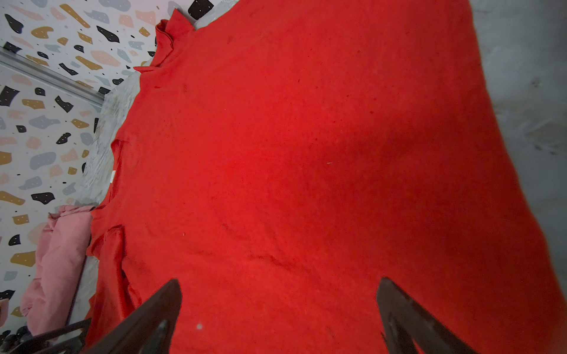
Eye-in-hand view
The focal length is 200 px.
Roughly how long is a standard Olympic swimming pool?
A standard Olympic swimming pool is 50 metres long.

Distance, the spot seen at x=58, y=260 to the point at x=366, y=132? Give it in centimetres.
62 centimeters

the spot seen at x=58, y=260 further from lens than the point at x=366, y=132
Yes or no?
yes

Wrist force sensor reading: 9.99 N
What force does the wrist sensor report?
9.99 N

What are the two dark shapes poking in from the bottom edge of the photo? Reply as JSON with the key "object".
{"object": "gripper fingers"}

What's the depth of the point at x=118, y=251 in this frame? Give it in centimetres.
33 centimeters

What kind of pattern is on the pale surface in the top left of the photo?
Scattered irregular terrazzo-like patches

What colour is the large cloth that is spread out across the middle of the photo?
Bright red

